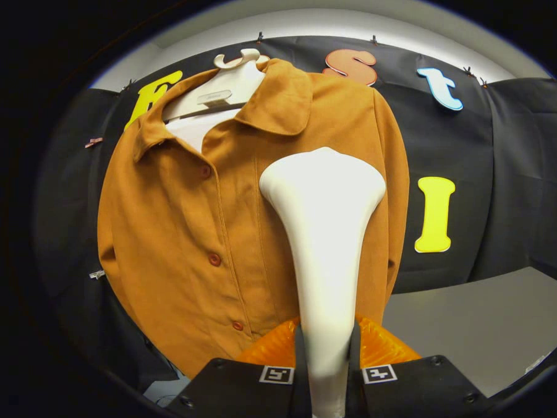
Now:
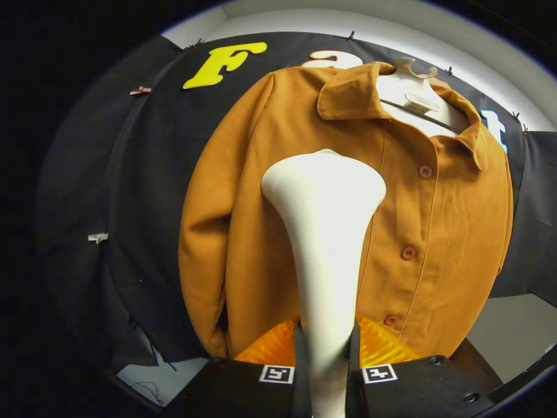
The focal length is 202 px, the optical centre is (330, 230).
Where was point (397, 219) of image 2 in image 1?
[189, 230]
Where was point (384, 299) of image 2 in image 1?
[216, 304]
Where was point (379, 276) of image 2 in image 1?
[200, 282]
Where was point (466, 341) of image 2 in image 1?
hidden
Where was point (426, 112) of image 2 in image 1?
[228, 101]
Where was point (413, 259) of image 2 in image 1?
[220, 264]
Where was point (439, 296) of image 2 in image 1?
[279, 303]
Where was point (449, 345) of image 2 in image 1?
hidden
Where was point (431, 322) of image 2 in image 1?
hidden
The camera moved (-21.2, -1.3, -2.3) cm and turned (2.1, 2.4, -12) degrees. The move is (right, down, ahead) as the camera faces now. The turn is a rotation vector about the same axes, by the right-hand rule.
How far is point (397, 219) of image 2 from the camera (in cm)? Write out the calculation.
Match in image 1: (189, 230)
Lens distortion: too large to triangulate
Estimated depth ~ 18.8 cm
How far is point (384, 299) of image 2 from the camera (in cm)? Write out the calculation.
Match in image 1: (216, 304)
Lens distortion: too large to triangulate
Estimated depth ~ 20.2 cm
